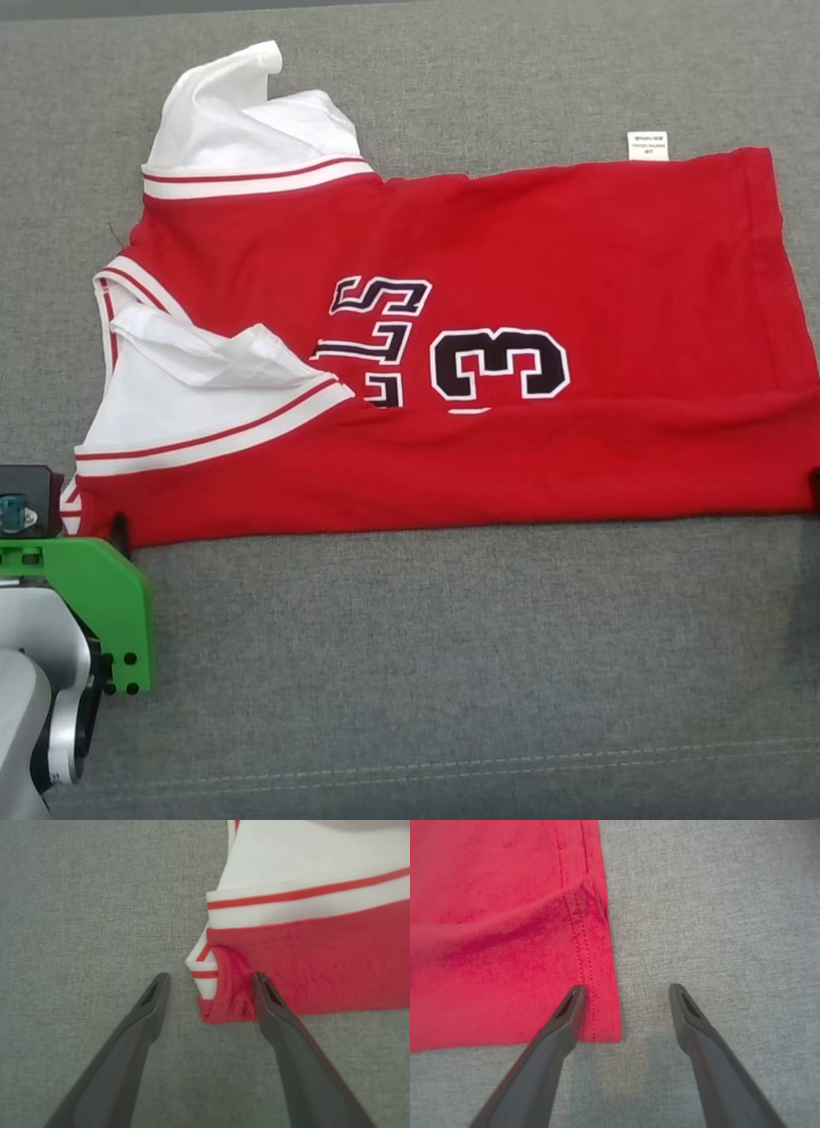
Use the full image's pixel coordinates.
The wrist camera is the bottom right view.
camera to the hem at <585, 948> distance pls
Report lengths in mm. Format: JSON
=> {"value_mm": 118}
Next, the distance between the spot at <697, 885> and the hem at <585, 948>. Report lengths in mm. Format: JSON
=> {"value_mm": 73}
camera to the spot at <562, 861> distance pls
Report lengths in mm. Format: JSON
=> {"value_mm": 129}
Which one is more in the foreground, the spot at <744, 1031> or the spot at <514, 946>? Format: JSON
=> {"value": "spot at <744, 1031>"}
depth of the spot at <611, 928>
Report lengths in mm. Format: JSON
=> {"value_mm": 119}
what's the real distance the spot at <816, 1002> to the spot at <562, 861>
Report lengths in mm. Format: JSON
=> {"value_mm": 160}
